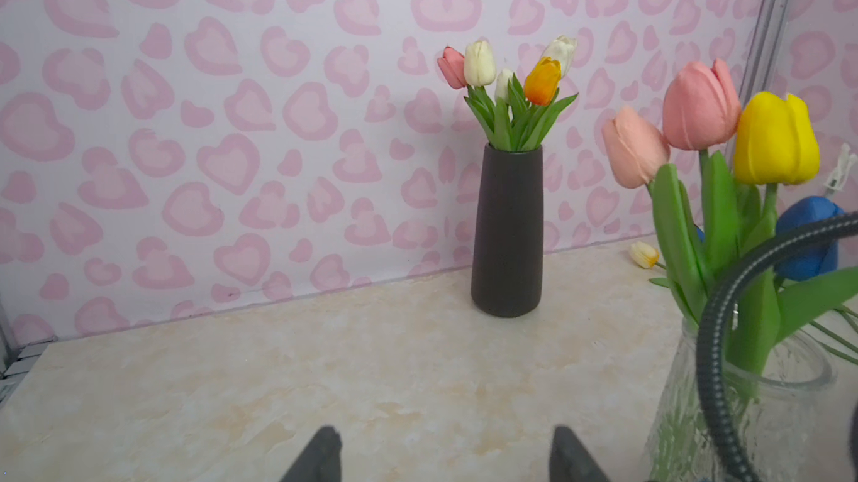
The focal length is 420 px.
Input: If someone who confuses left with right were asked to point at the object on the right here, which would they point at, the black vase or the blue tulip at pixel (811, 268)?
Output: The black vase
Input: Sweeping your eyes across this photo in one direction, from which side, left or right, should you start so that the black vase is seen before the blue tulip at pixel (811, 268)?
Output: Left
Input: With the picture turned half a revolution, where would the yellow tulip at pixel (777, 155) lie relative to the gripper, right or left?
Output: Left
